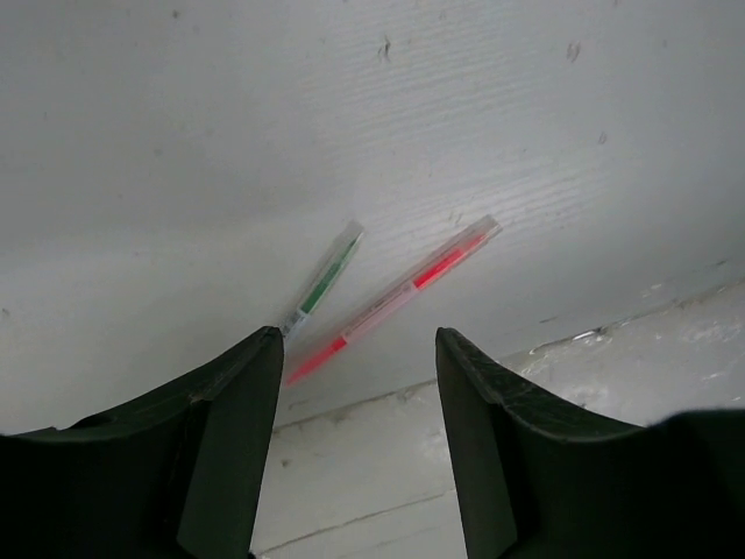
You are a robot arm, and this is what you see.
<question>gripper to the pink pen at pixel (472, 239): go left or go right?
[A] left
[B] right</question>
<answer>[B]</answer>
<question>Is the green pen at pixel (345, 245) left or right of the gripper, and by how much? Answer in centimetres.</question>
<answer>1.0 cm to the left</answer>
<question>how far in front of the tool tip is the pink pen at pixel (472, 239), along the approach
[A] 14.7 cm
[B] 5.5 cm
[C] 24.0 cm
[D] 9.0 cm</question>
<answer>[D]</answer>
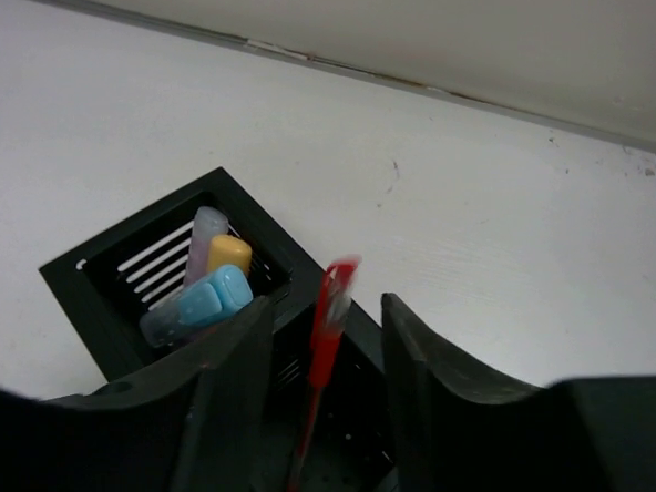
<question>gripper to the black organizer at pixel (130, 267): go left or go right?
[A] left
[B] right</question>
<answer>[A]</answer>
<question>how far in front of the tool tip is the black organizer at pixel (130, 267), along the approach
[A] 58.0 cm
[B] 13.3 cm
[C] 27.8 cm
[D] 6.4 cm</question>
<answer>[D]</answer>
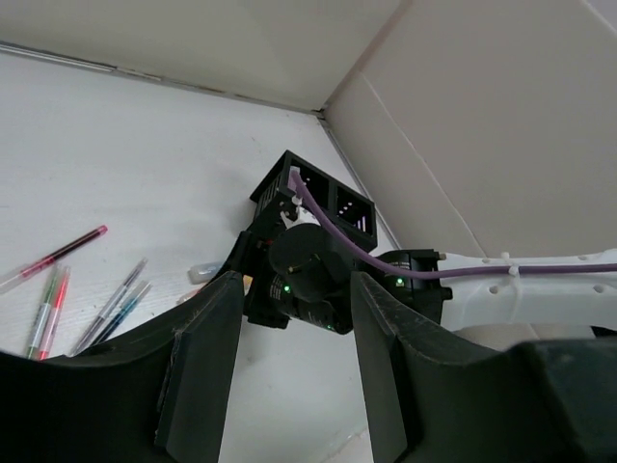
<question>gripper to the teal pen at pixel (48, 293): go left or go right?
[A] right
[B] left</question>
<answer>[B]</answer>
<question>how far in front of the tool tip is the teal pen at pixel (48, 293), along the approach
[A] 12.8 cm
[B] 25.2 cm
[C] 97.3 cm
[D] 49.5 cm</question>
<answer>[A]</answer>
